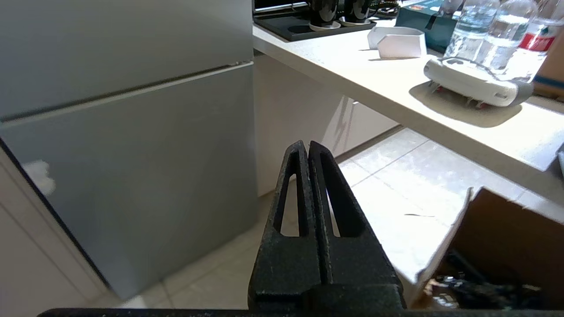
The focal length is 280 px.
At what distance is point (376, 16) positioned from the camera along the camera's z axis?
1.13 m

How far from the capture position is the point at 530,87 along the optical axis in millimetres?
513

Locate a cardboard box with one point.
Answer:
[506, 234]
